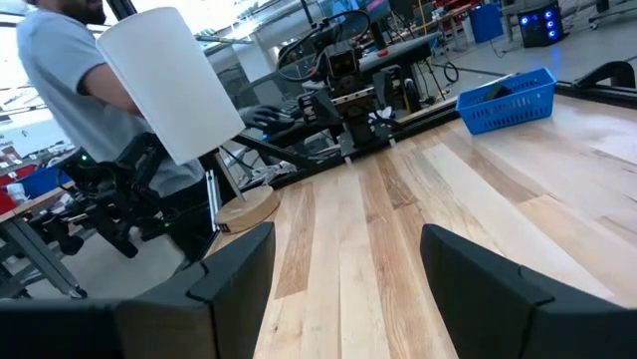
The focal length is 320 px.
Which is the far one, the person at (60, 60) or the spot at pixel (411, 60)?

spot at pixel (411, 60)

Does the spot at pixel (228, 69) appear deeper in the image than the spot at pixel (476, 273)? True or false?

True

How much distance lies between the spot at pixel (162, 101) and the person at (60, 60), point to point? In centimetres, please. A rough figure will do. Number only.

42

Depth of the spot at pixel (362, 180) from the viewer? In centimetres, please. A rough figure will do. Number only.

63

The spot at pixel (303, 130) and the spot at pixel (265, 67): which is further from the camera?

spot at pixel (265, 67)

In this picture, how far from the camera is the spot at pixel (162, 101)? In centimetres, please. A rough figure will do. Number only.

56

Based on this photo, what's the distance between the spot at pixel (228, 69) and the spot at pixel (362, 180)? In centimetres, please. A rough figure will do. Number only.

474

